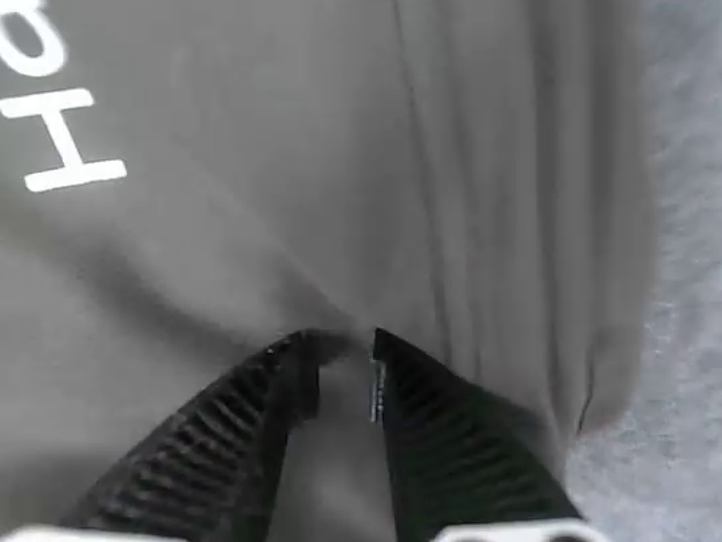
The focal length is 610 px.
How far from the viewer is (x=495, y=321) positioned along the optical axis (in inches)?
5.86

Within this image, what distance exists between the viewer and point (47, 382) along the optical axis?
0.138 meters

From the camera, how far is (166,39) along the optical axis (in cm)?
12.2

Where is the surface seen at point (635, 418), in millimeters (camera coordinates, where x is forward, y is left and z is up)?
(176, -79, -42)

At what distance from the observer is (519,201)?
0.141 metres

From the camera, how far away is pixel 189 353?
0.464 feet

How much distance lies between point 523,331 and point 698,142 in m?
0.064

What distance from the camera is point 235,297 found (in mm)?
139

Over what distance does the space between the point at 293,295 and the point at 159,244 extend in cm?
3.2

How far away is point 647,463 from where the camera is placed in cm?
18.1

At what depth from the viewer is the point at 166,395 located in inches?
5.60

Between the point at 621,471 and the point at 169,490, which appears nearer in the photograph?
the point at 169,490

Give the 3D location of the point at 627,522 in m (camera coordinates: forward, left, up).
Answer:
(0.187, -0.082, -0.077)

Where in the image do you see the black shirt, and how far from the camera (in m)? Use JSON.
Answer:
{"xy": [203, 226], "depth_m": 0.135}

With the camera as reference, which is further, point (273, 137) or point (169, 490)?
point (273, 137)

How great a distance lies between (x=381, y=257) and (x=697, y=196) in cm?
8.4

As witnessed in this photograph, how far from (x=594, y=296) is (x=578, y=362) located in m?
0.017

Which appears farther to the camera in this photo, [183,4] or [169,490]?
[183,4]
